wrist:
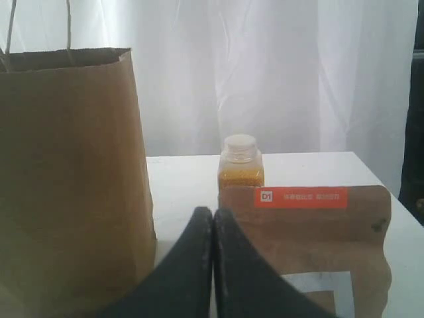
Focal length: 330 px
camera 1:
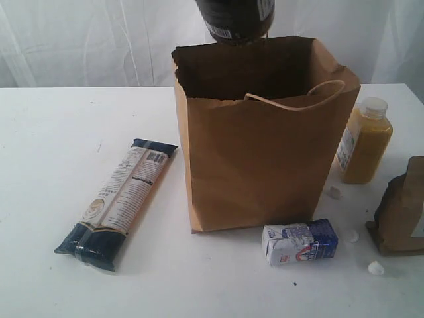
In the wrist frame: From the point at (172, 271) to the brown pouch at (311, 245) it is 0.183 metres.
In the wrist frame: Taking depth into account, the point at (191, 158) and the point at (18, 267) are 0.514 metres apart.
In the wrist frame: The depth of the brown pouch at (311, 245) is 0.235 metres.
